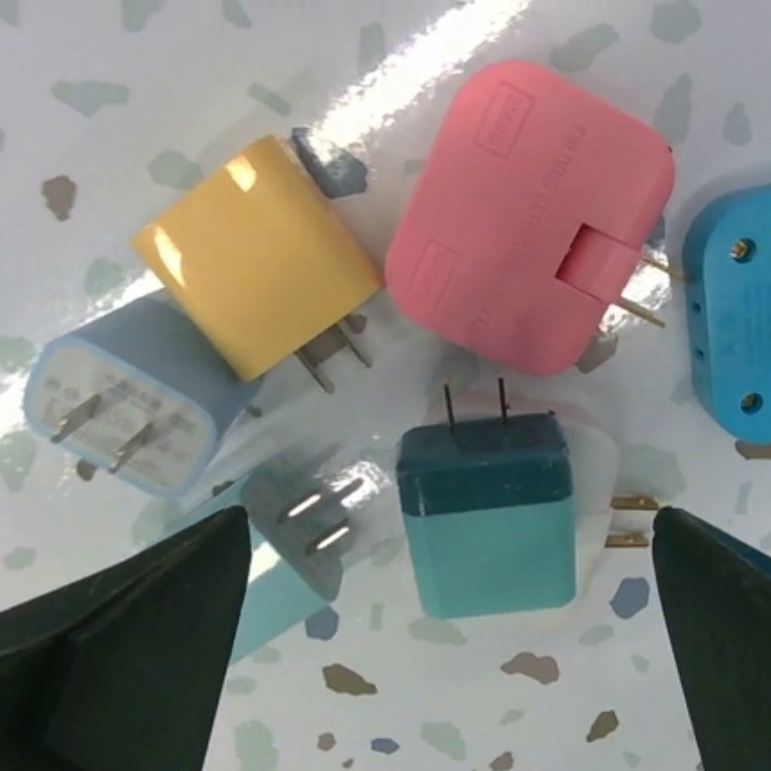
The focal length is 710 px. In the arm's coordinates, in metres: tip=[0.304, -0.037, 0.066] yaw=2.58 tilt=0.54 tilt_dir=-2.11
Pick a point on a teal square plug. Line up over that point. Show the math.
Teal square plug: at (484, 484)
Spot straight below the gripper: (451, 497)
Offset right in the picture: about 0.008 m
Offset up in the picture: about 0.003 m
Picture right, in the arm's axes = (cos(yaw), sin(yaw)) = (cos(2.58), sin(2.58)) = (-0.846, 0.533)
Picture up, in the arm's axes = (-sin(yaw), cos(yaw)) = (-0.533, -0.846)
Move = offset right * picture right + offset up * picture up = 0.008 * (-0.846, 0.533) + 0.003 * (-0.533, -0.846) = (-0.008, 0.002) m
New position = tip + move = (0.304, -0.037) + (-0.008, 0.002) = (0.296, -0.035) m
Distance to move = sqrt((-0.008)^2 + 0.002^2) = 0.008 m
Lined up before moving (within 0.02 m)? 0.008 < 0.02, so yes
